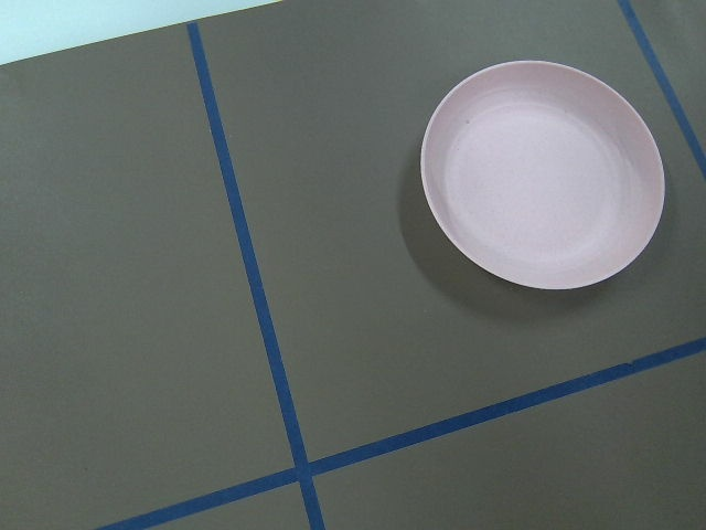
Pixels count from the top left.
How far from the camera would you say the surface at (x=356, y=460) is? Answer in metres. 0.382m
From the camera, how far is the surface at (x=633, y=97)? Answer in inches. 18.2in
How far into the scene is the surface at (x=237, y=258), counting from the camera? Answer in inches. 16.3in
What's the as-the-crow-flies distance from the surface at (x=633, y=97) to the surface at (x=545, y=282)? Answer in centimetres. 20.5cm
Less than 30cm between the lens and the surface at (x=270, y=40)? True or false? false
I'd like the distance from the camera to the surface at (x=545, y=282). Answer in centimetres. 40.0cm
